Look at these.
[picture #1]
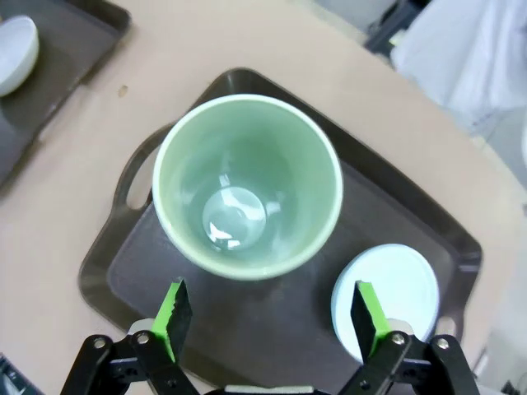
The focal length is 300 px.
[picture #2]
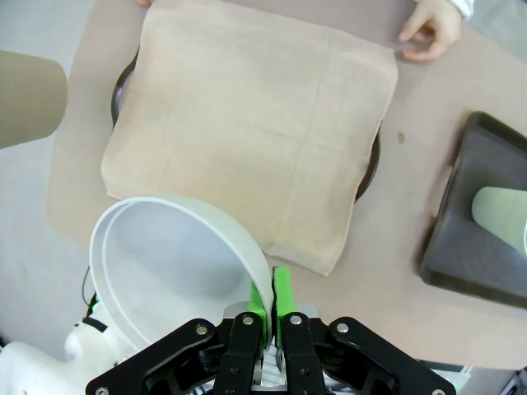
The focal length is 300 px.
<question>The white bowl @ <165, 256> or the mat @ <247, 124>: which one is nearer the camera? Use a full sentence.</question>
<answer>Between the white bowl @ <165, 256> and the mat @ <247, 124>, the lens is nearest to the white bowl.</answer>
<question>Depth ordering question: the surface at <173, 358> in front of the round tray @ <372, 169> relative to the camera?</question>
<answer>yes</answer>
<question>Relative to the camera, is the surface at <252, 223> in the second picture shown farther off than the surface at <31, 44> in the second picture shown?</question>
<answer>no</answer>
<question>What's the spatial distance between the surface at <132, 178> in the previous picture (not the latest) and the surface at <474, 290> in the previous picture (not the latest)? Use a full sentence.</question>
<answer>The surface at <132, 178> in the previous picture (not the latest) and the surface at <474, 290> in the previous picture (not the latest) sit about 41.1 cm from each other.</answer>
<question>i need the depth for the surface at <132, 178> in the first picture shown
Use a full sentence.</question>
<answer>Relative to the camera, the surface at <132, 178> in the first picture shown sits at a depth of 29.3 cm.</answer>
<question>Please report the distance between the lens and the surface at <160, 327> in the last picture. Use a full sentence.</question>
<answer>Seen from the camera, the surface at <160, 327> in the last picture lies at a depth of 18.0 cm.</answer>
